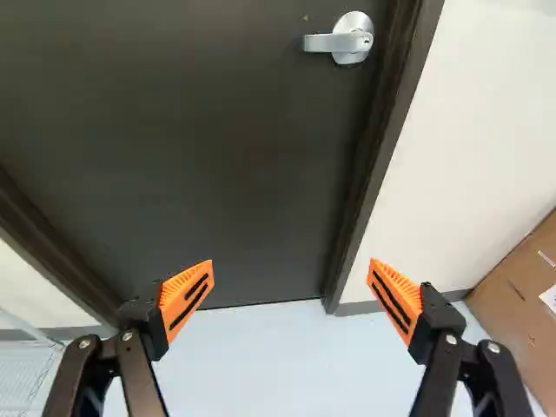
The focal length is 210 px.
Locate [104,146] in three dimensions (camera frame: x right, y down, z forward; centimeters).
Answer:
(-43.0, -16.7, 48.3)

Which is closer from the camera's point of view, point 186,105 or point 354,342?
point 186,105

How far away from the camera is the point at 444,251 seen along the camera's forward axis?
77.0 centimetres

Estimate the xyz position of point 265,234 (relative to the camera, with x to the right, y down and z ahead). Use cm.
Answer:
(-7.1, 6.0, 71.4)

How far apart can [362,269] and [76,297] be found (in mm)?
1033

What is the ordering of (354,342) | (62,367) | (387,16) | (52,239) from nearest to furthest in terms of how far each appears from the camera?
(62,367) < (387,16) < (52,239) < (354,342)

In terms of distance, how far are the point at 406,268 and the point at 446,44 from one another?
0.705 m

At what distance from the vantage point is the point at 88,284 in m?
0.684

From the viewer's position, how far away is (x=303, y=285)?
0.934 metres

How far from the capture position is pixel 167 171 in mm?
534

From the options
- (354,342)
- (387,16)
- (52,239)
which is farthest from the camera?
(354,342)

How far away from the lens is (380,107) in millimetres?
439

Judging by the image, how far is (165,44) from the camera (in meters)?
0.374

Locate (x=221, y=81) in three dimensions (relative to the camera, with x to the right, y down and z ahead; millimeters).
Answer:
(-131, -277, 420)

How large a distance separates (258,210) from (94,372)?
561 millimetres

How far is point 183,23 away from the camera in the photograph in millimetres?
359

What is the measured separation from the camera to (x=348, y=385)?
0.724m

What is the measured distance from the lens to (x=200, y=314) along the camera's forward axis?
900mm

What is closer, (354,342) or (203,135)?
(203,135)

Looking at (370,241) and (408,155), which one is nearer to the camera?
(408,155)

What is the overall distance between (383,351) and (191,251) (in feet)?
2.744

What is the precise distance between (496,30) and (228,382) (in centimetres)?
115.8

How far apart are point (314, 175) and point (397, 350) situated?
2.582 ft
